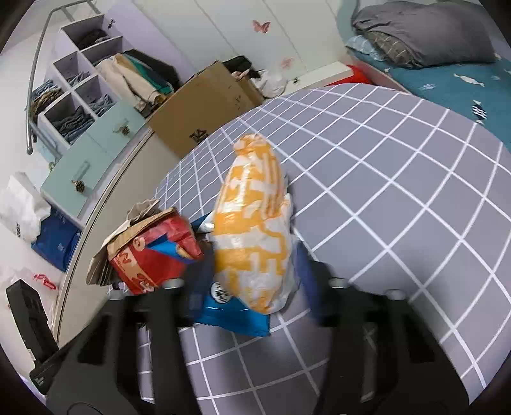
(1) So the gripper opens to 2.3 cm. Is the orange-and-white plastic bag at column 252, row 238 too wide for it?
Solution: Yes.
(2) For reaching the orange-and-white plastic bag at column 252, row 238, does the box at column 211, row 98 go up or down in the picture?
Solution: down
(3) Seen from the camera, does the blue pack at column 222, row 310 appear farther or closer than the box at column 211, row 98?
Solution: closer
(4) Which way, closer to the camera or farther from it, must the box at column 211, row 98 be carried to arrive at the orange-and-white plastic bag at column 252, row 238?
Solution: closer
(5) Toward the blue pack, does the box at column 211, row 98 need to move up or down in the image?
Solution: down
